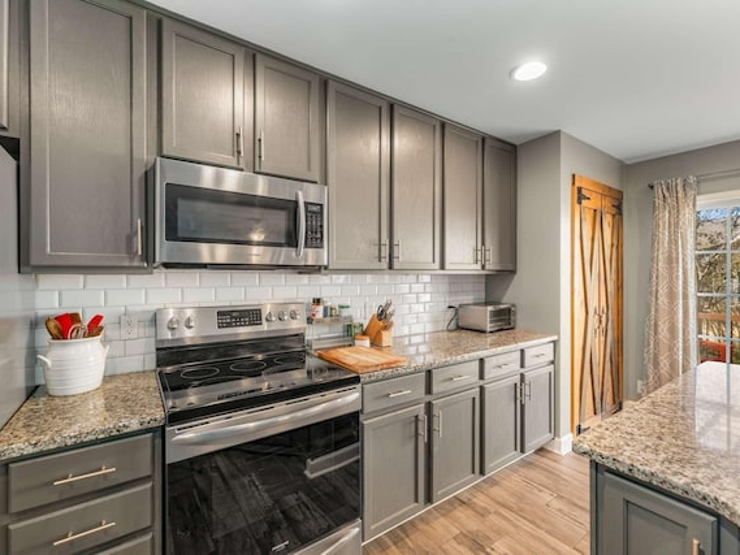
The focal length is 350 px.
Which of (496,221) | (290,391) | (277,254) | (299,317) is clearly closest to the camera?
(290,391)

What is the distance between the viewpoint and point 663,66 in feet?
6.28

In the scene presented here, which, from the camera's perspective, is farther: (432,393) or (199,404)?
(432,393)

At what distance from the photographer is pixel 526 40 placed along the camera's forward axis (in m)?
1.69

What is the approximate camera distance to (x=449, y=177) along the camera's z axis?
2.56 metres

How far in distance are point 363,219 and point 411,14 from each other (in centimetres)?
100

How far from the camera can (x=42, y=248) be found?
1222 millimetres

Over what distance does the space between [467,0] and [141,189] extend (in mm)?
1544

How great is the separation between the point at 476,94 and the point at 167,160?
1.82 meters

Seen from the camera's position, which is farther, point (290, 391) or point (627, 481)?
point (290, 391)

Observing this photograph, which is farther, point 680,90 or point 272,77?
point 680,90

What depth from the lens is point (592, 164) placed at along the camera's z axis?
310 cm

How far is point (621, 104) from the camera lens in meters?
2.34

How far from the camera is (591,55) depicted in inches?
70.7

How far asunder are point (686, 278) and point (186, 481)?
4.00 m

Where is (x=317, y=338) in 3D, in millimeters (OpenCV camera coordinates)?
(-343, 395, 2238)

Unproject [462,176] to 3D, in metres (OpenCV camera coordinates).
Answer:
(0.69, -0.76, 2.65)

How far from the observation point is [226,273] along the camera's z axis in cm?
191

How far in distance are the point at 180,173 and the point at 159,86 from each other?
40 centimetres

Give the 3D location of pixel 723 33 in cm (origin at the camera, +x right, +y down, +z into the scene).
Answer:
(160, -111, 164)

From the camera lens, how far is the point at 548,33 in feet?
5.35

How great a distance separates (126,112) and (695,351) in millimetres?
4406

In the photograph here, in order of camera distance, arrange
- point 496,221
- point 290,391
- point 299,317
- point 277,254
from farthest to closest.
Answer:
point 496,221 > point 299,317 > point 277,254 > point 290,391
